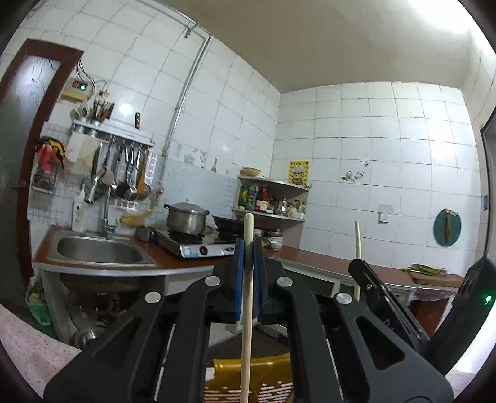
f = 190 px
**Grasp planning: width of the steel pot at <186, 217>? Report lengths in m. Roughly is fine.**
0.24 meters

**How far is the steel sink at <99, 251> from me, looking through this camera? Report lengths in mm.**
696 millimeters

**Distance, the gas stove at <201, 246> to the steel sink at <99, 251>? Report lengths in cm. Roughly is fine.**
56 centimeters

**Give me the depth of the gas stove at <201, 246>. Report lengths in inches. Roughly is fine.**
39 inches

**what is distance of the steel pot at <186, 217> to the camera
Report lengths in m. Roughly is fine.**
1.05 meters

